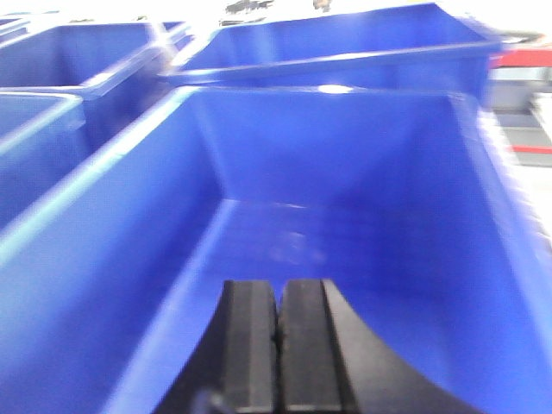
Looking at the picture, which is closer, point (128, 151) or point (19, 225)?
point (19, 225)

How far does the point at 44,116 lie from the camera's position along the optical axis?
501mm

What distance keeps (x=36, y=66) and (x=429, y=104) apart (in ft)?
2.77

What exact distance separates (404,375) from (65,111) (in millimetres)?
544

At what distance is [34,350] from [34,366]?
0.01 meters

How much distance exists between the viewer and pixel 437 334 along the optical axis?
41.2 centimetres

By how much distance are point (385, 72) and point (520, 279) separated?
1.366 feet

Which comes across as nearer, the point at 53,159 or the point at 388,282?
the point at 388,282

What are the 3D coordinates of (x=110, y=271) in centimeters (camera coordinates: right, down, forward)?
(-15.4, 7.5, 40.2)

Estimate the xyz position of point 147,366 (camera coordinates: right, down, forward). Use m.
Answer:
(-0.119, 0.163, 0.398)

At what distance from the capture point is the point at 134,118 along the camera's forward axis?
69.7 centimetres

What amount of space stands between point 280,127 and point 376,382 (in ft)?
1.64

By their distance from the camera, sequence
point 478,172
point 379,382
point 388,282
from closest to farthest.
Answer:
1. point 379,382
2. point 478,172
3. point 388,282

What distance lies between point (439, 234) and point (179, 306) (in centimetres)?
30.0

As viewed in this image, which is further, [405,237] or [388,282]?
[405,237]

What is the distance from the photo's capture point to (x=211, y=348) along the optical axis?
0.09 metres

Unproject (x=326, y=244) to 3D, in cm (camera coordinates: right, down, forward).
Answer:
(6.4, 6.6, 53.4)

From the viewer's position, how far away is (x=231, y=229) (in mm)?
572

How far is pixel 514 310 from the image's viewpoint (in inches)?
10.09

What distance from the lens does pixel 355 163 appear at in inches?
22.11

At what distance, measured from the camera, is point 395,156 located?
0.55 m

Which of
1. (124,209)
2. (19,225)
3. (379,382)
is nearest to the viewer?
(379,382)

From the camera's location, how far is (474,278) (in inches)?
13.37
